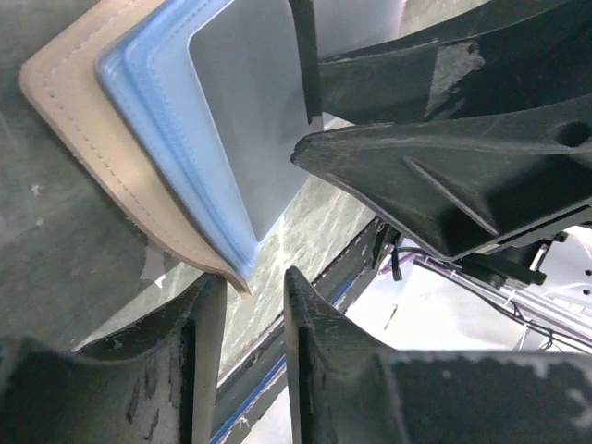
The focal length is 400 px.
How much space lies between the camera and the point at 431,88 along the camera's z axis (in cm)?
15.6

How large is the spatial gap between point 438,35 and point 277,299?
0.175 meters

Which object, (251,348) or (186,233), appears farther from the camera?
(251,348)

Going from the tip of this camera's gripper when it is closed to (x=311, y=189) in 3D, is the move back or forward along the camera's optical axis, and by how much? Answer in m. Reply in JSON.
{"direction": "forward", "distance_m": 0.079}

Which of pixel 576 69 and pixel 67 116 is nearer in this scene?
pixel 67 116

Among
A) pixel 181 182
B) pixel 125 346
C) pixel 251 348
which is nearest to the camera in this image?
pixel 125 346

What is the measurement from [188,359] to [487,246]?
131 millimetres

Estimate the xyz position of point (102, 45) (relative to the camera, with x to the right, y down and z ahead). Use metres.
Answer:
(-0.041, -0.037, 0.082)

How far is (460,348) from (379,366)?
3.720 ft

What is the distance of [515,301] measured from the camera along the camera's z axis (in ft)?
2.510

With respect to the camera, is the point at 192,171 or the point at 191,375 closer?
the point at 191,375

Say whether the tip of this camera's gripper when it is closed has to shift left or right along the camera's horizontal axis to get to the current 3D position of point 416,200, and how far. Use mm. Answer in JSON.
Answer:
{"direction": "right", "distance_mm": 61}

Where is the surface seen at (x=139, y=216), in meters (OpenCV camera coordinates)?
(-0.044, -0.001, 0.109)

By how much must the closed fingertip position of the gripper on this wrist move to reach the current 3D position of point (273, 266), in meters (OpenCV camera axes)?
(0.002, 0.007, 0.081)

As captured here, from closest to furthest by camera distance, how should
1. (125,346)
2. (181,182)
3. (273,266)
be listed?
(125,346), (181,182), (273,266)

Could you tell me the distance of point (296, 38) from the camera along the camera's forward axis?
13.1cm

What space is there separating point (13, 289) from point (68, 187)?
0.029 metres

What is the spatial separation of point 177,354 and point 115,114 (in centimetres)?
5.6

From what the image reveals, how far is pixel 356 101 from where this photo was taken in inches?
6.33

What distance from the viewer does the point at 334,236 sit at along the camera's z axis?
0.303 meters

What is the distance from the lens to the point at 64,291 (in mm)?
109

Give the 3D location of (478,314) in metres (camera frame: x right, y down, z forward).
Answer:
(0.464, 0.237, 1.041)

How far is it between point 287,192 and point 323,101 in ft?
0.129

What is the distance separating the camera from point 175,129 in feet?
0.334

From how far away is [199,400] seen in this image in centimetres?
9.8

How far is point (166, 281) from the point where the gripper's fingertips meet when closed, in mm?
34

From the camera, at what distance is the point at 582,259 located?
15.34 inches
